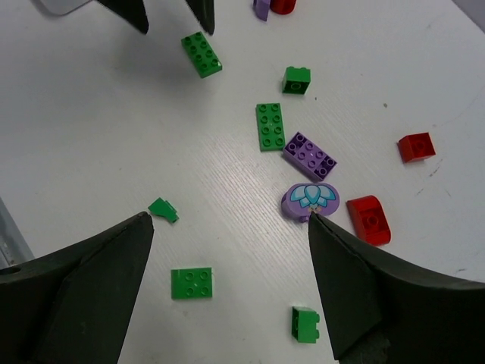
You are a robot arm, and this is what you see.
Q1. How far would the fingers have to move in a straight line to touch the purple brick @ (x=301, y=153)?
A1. 240 millimetres

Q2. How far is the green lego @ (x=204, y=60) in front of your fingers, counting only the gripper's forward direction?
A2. 308 millimetres

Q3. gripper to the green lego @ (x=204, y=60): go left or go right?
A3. left

